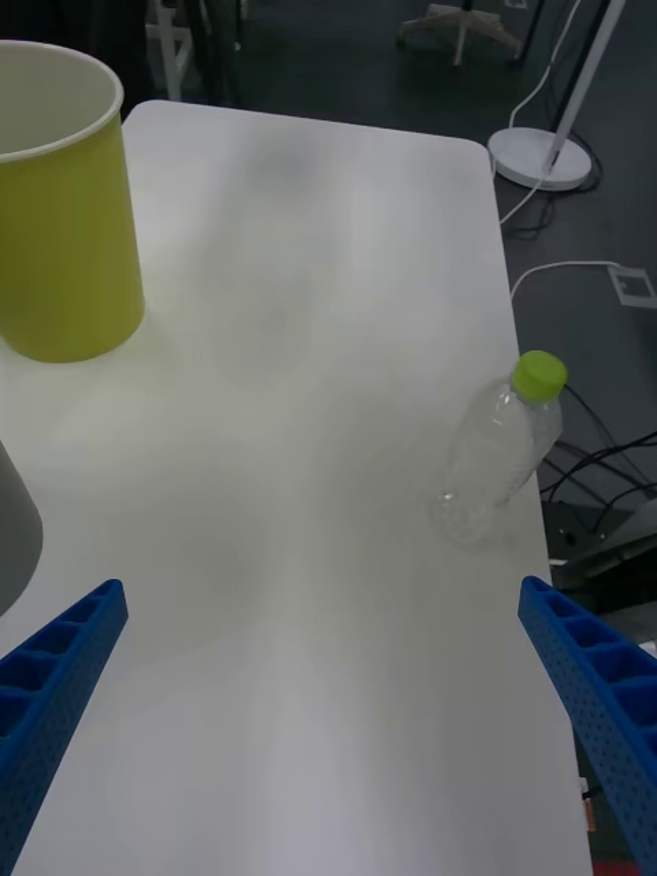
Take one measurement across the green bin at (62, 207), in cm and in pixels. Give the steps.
Actual size ≈ 27.9 cm
Edge pixels: (71, 51), (71, 360)
Apparent size = 360 − 51 = 309 px
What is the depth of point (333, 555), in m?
0.47
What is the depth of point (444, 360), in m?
0.61
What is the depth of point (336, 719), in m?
0.39
